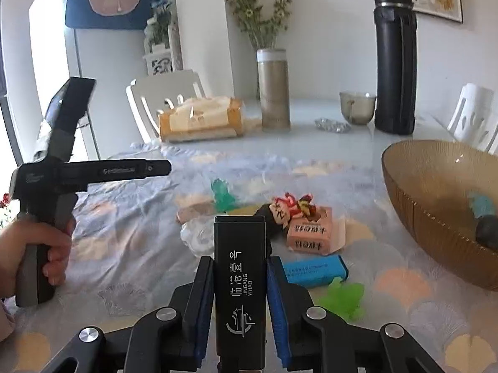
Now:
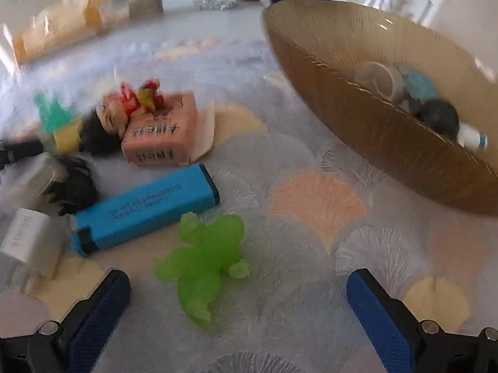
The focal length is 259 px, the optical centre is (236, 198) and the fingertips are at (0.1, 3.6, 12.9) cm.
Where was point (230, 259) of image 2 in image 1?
[355, 305]
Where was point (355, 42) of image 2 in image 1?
[440, 174]
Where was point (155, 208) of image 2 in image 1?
[313, 274]
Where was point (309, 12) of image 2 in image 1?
[408, 152]
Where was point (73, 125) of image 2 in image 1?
[244, 212]
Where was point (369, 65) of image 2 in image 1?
[447, 192]
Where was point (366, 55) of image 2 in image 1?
[446, 184]
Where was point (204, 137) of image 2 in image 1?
[339, 239]
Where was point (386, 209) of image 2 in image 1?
[444, 293]
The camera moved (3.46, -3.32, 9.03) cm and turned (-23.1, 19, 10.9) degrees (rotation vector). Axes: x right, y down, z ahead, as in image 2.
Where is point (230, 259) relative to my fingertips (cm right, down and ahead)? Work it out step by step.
Match in image 1: (355, 305)
Lens distortion: too large to triangulate
Depth ≈ 11.2 cm
Right of the camera = (x - centre x) * depth / focal length = (230 - 236) * 11.2 / 259 = -0.3 cm
Down from the camera = (y - centre y) * depth / focal length = (259 - 198) * 11.2 / 259 = 2.6 cm
Offset = (right, down, depth) - fingertips = (-0.3, 2.6, 11.2) - (0.1, 3.6, 12.9) = (-0.4, -1.0, -1.7) cm
Between the fingers? maybe
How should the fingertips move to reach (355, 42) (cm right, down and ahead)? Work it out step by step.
Match in image 1: (440, 174)
Lens distortion: too large to triangulate
Depth ≈ 22.1 cm
Right of the camera ≈ 12.9 cm
Down from the camera ≈ -17.0 cm
Offset = (right, down, depth) - fingertips = (12.9, -17.0, 22.1) - (0.1, 3.6, 12.9) = (12.8, -20.6, 9.2) cm
Between the fingers? no
